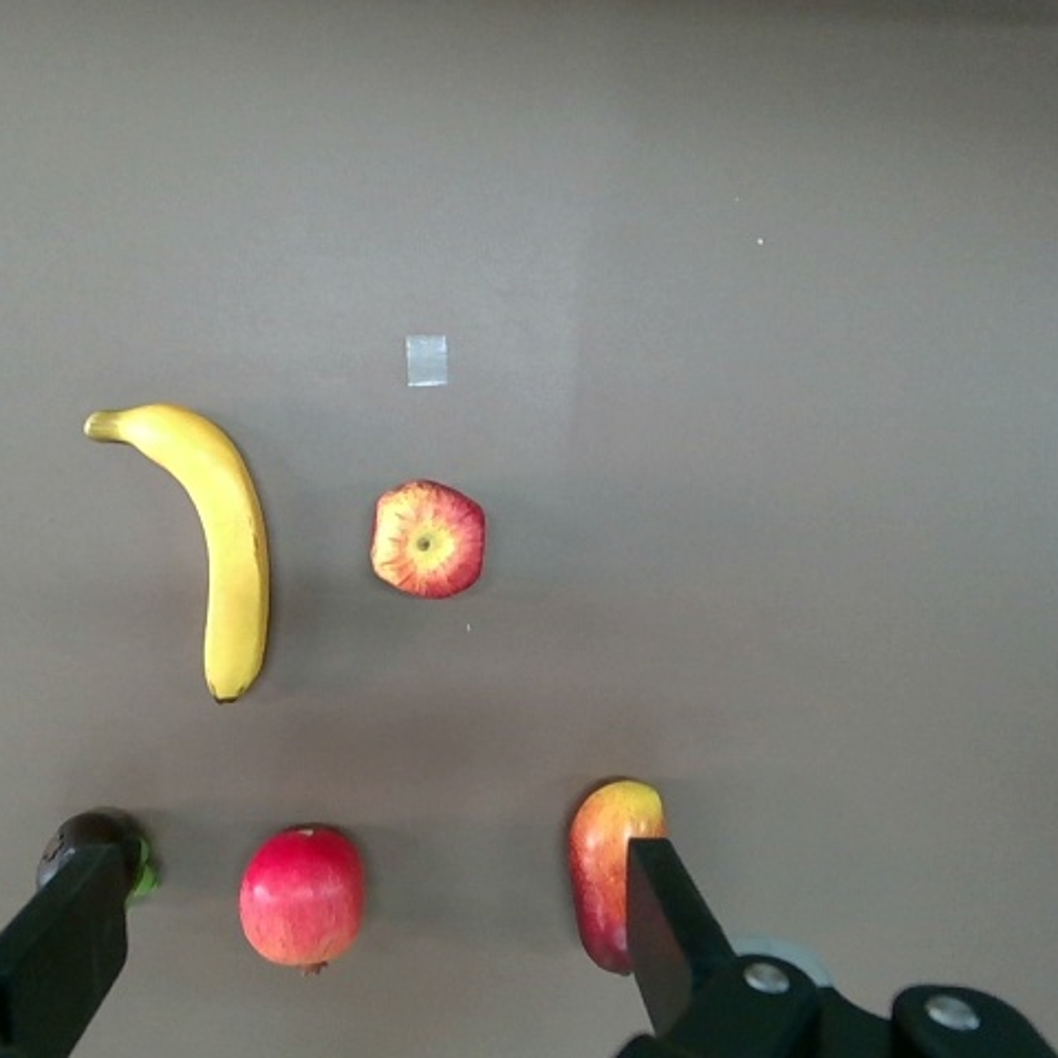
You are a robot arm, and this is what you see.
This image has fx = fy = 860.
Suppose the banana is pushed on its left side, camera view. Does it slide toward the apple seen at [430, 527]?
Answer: yes
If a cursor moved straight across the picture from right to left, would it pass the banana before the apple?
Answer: no
